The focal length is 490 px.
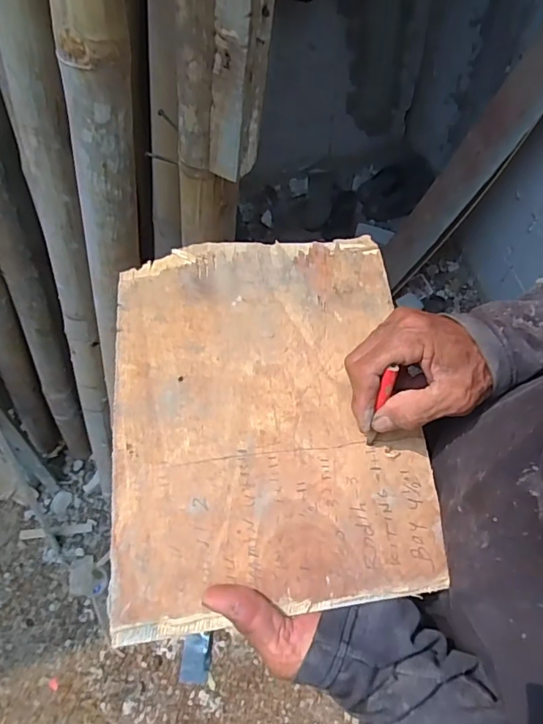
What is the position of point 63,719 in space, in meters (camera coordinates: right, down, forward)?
(-0.490, 0.860, 1.276)

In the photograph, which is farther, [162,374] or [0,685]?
[0,685]

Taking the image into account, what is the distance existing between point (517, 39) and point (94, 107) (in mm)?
1065

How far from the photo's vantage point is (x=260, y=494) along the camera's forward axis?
0.38m

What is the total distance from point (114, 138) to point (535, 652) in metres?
0.54

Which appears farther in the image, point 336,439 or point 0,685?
point 0,685

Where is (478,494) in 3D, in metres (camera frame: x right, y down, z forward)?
(0.146, 0.091, 0.329)

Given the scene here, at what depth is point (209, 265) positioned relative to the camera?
1.506 ft

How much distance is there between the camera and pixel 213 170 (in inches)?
23.18

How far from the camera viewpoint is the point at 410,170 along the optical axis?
1689 millimetres

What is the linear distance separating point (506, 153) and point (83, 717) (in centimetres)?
164.1

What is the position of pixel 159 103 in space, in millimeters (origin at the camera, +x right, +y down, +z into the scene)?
(-139, -332, 634)

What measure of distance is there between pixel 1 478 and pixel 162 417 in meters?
1.30

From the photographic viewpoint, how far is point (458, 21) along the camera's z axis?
4.121ft

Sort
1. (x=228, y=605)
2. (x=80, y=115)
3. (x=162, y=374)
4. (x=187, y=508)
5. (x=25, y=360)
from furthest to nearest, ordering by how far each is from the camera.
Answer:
(x=25, y=360), (x=80, y=115), (x=162, y=374), (x=187, y=508), (x=228, y=605)

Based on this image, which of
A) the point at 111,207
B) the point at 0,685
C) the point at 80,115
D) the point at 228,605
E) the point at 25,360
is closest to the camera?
the point at 228,605

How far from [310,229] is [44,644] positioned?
4.689ft

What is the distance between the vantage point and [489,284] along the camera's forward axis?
1.47m

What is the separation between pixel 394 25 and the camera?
1.42 metres

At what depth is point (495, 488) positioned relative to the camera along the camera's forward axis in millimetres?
317

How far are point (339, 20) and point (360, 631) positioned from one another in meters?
1.53

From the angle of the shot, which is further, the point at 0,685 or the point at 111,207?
the point at 0,685

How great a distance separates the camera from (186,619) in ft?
1.13
